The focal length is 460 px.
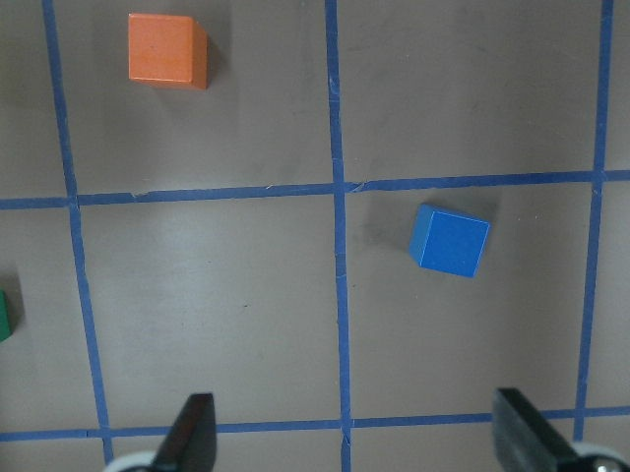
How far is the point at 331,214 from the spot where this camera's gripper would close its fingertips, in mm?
274

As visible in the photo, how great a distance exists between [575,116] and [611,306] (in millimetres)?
186

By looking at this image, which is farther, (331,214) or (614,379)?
(614,379)

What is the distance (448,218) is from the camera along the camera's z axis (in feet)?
1.228

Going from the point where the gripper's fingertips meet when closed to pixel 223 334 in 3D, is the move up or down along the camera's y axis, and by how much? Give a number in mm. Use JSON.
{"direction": "down", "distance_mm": 39}

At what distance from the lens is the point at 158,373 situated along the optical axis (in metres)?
0.453

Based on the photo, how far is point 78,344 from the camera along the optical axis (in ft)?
1.467

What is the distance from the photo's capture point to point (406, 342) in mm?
447

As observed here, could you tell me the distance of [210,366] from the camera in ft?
1.481

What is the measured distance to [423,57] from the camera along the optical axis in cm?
39.6

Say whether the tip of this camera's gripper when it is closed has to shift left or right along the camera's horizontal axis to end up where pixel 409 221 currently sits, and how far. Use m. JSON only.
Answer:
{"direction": "right", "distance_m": 0.074}

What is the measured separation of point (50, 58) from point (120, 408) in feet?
1.105

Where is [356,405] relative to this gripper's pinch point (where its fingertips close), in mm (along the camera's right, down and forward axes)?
(28, 113, 299)

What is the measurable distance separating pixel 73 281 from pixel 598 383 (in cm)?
52.3

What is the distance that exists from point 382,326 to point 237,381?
0.153 m

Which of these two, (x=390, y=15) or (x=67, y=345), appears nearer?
(x=390, y=15)

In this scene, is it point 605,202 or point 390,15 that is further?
point 605,202

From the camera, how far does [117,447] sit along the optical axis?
46.9 cm

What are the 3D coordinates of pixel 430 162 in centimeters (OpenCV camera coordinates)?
(10.3, -6.6, 41.4)

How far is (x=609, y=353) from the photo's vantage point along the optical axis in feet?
1.473

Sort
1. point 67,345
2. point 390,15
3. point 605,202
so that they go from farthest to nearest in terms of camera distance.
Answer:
point 67,345 → point 605,202 → point 390,15

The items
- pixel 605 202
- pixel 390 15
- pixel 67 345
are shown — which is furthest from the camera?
pixel 67 345

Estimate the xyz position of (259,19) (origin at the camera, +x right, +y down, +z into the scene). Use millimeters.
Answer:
(-49, -185, 390)

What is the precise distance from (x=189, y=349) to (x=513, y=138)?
1.189 feet

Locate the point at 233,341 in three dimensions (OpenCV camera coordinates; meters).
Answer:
(-0.081, 0.103, 0.447)

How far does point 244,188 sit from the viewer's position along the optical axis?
41.8cm
